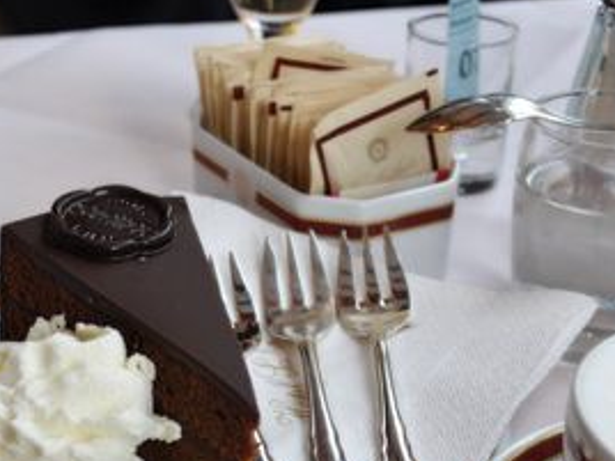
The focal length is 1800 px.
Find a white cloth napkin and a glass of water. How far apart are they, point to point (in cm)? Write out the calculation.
White cloth napkin: pixel (434, 400), depth ≈ 53.5 cm
Glass of water: pixel (602, 207), depth ≈ 59.4 cm
Offset in the image plane ≈ 8.5 cm
Depth offset = 59.4 - 53.5 = 5.9 cm
Distance = √(offset in the image plane² + depth offset²) = √(8.5² + 5.9²) = 10.3 cm
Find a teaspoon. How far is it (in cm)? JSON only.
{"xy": [531, 108], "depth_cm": 58.3}
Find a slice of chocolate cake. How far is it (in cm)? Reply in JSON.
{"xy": [152, 317], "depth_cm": 52.9}
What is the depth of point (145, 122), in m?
0.767
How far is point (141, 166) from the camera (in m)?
0.725
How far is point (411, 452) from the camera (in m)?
0.511
